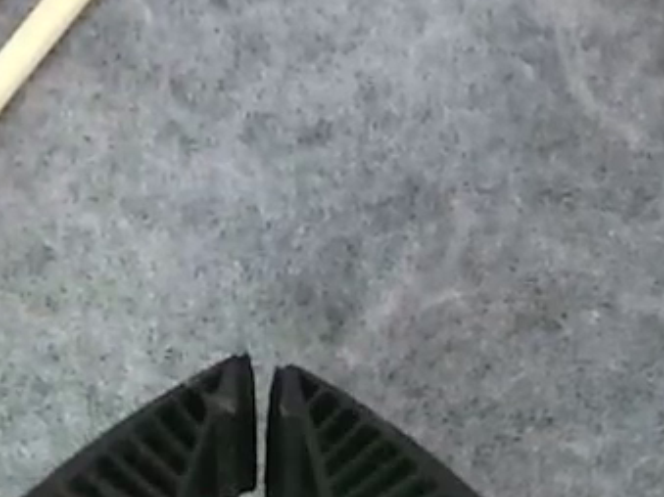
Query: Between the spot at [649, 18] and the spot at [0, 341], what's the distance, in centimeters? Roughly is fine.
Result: About 12cm
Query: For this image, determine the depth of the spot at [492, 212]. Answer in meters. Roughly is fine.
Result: About 0.16m
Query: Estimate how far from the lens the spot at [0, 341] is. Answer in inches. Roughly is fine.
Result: About 6in
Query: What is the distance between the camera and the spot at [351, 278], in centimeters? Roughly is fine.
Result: About 15cm
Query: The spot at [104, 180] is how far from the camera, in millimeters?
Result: About 150mm
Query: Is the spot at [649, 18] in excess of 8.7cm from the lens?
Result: Yes
